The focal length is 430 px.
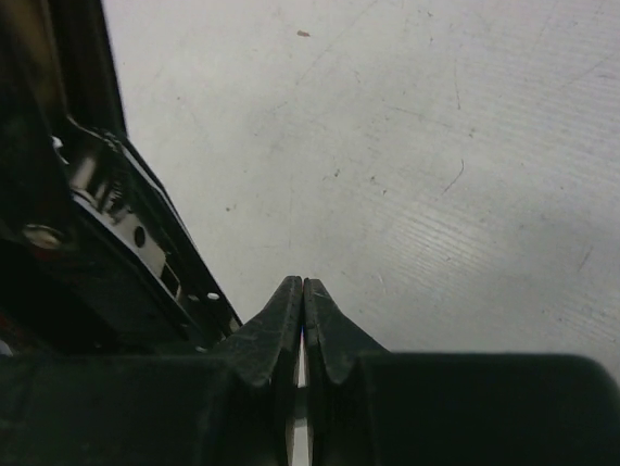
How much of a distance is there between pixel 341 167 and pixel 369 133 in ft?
0.084

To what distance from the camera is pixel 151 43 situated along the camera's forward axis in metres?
0.402

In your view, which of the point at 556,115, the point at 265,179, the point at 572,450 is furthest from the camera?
the point at 265,179

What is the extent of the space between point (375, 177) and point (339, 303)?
0.237 ft

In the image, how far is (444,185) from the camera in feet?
0.709

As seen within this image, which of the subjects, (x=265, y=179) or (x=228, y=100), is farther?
(x=228, y=100)

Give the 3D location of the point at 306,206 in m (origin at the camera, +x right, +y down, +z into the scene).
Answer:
(-0.002, -0.016, 0.260)

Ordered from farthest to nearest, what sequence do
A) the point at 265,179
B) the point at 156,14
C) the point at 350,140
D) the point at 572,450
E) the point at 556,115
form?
the point at 156,14
the point at 265,179
the point at 350,140
the point at 556,115
the point at 572,450

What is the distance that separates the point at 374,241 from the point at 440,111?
7.8 centimetres

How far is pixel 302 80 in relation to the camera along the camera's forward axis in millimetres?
286

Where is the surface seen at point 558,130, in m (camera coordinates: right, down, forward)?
(0.113, -0.047, 0.193)

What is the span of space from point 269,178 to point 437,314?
0.138 meters

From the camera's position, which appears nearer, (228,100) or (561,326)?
(561,326)

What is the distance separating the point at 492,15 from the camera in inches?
8.81

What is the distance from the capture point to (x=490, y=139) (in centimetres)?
20.9

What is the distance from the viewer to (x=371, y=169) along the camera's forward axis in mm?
241

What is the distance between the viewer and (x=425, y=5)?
24.8cm

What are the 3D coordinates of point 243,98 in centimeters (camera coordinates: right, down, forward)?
(-4.9, -9.9, 31.3)

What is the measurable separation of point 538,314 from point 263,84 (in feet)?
0.753

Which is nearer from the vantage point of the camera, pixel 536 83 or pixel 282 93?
pixel 536 83

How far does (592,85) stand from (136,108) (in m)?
0.351

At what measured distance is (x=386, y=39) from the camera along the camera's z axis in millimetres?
257

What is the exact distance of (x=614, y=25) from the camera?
0.191 metres
